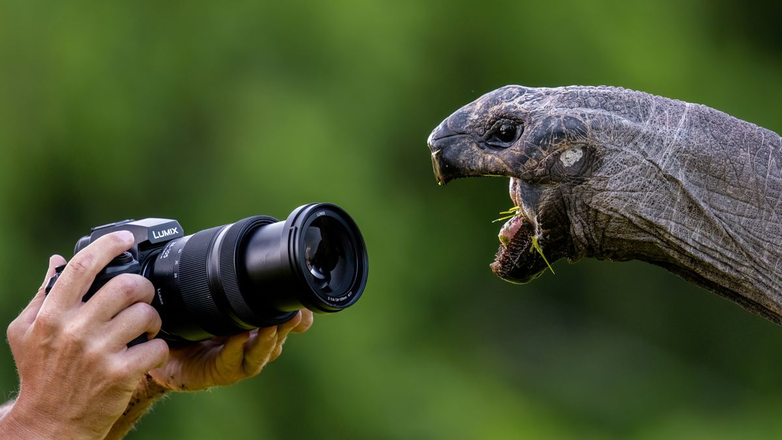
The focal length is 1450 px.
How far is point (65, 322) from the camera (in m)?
0.991
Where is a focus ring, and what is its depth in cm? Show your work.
Position in the image: (234, 274)
Opposite edges: (235, 222), (251, 324)
Size in pixels = √((251 − 235)² + (324 − 222)²) = 103 px
Physical size ≈ 7.3 cm
Depth = focal length × physical size ÷ size in pixels = 1450 × 7.3 ÷ 103 = 102.8 cm
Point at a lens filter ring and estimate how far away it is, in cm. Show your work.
Position in the image: (327, 256)
Opposite edges: (312, 203), (341, 308)
Size in pixels = √((341 − 312)² + (308 − 203)²) = 109 px
Physical size ≈ 7.6 cm
Depth = focal length × physical size ÷ size in pixels = 1450 × 7.6 ÷ 109 = 101.1 cm
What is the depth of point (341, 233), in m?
1.026
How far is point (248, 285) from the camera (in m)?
1.025
